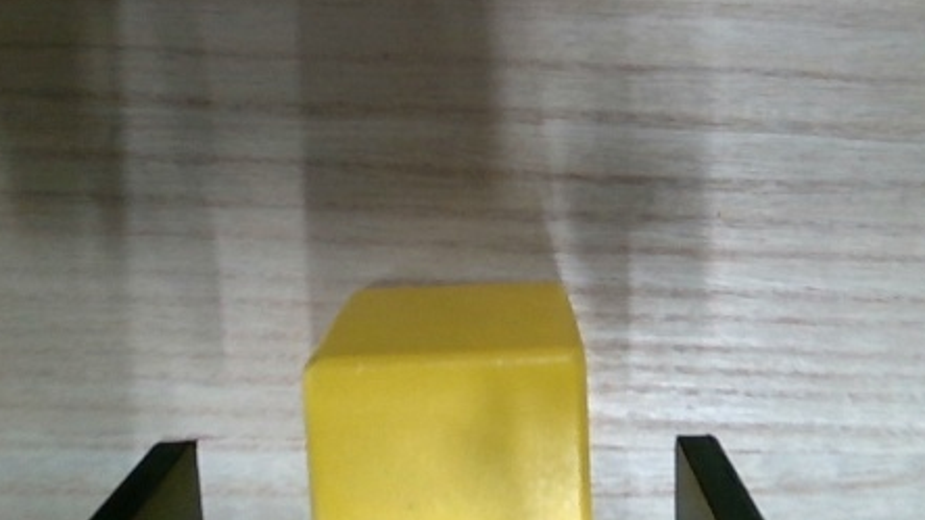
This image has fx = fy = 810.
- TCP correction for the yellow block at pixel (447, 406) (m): 0.003 right, then 0.020 up
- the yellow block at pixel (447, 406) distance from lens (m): 0.138
